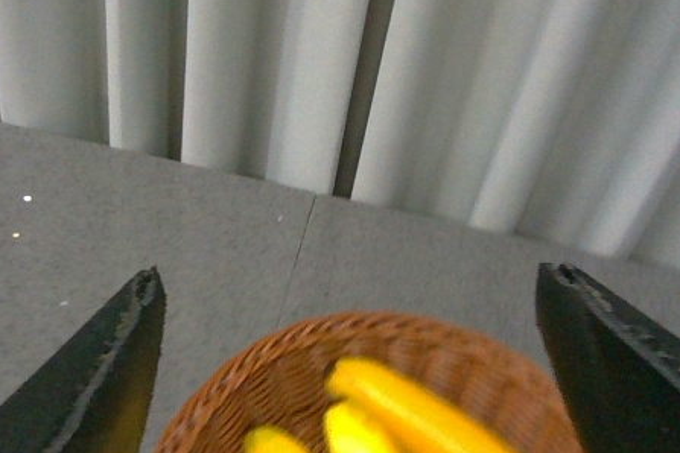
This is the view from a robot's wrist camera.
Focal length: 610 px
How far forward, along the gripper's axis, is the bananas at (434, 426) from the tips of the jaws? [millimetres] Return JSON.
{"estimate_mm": 135}

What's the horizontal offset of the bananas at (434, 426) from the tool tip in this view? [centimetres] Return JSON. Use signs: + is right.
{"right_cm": 7.7}

